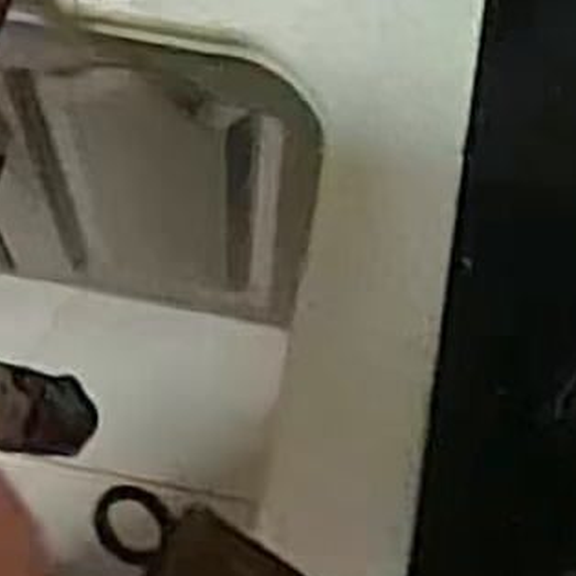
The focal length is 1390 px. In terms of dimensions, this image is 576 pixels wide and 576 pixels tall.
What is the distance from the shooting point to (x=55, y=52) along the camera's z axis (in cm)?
84.6

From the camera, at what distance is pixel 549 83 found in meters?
0.75

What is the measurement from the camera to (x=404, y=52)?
0.71 meters

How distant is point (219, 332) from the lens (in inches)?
58.28

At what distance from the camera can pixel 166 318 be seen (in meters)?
1.48

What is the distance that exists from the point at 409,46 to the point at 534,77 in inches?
3.16

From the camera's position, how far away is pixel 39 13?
2.454ft

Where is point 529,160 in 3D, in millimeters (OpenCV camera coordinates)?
(123, -66, 725)

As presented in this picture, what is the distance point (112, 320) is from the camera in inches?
58.74

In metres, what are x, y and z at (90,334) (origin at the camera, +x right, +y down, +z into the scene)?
(-0.212, 0.051, 1.504)

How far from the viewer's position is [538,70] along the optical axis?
0.75 m

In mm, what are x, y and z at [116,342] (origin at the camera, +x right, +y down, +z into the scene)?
(-184, 58, 1505)

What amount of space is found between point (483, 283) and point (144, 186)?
535 millimetres

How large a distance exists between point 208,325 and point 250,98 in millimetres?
658

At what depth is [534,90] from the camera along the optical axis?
746 mm
